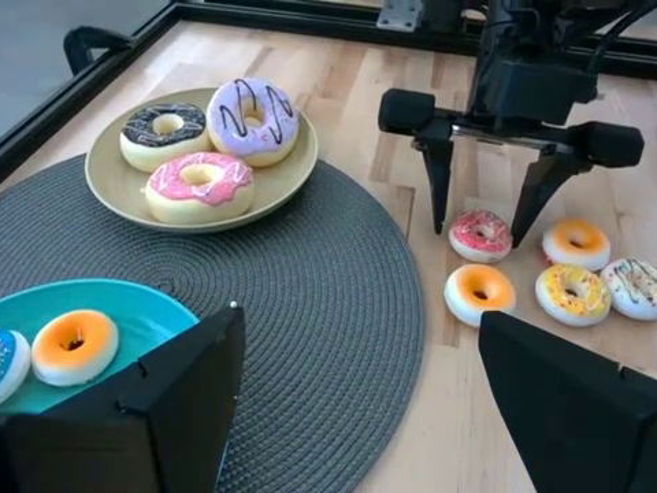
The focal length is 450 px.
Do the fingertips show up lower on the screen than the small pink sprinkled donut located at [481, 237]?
yes
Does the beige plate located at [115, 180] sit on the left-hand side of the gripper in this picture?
yes
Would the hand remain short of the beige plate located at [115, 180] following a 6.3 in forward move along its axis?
yes
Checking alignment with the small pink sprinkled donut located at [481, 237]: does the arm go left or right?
right
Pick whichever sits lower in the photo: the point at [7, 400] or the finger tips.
the point at [7, 400]
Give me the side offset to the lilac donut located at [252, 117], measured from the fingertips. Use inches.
3 in left
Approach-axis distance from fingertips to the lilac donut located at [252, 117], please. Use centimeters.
roughly 32 cm
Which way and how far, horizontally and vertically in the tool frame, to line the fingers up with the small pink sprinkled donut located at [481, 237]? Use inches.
4 in right, then 2 in down
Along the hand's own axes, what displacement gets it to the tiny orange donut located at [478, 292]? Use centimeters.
10 cm right, then 8 cm down, then 19 cm forward
